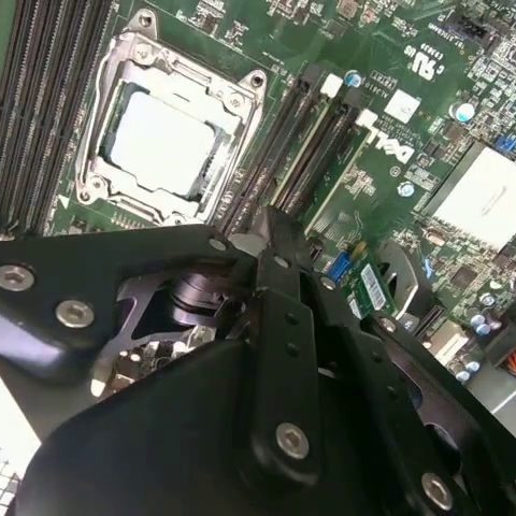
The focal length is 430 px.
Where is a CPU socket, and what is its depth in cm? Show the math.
Position in the image: (171, 126)
Opposite edges: (122, 208), (195, 62)
Size in pixels = sqrt((195 - 122)**2 + (208 - 62)**2) = 163 px
Physical size ~ 8.3 cm
Depth = focal length * physical size / size in pixels = 430 * 8.3 / 163 = 21.9 cm
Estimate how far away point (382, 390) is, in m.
0.086
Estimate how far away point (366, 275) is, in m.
0.207
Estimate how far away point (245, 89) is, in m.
0.198
